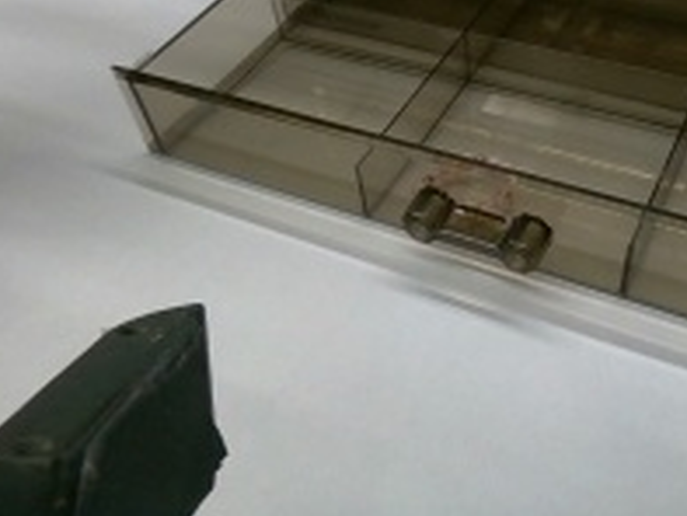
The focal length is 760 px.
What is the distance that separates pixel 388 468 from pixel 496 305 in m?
0.05

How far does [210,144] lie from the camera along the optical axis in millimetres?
222

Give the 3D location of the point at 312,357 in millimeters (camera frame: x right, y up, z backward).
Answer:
(-7, -23, -178)

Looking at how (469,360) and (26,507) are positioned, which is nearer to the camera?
(26,507)

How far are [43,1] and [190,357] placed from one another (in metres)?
0.28

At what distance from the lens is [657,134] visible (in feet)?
0.70

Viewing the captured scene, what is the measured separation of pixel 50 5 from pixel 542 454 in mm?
272

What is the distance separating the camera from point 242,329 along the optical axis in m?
0.19

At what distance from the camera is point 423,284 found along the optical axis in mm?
189

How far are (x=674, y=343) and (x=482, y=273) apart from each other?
4.9cm

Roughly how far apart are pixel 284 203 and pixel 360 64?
70mm

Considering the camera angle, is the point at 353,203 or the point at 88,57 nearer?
the point at 353,203

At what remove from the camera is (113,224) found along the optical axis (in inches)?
8.74

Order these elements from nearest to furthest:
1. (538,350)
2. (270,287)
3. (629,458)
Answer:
(629,458) < (538,350) < (270,287)

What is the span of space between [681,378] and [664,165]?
6.3 centimetres

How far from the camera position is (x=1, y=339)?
198 millimetres

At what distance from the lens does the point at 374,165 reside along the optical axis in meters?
0.19

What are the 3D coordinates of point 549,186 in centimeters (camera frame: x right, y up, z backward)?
(4.5, 1.6, -16.2)

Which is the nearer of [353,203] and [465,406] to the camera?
[465,406]

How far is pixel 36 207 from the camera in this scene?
23.3 centimetres

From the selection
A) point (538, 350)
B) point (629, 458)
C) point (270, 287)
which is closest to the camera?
point (629, 458)

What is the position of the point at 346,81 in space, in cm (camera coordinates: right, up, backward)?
(0.2, 5.8, -25.5)

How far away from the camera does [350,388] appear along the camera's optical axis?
6.72 inches
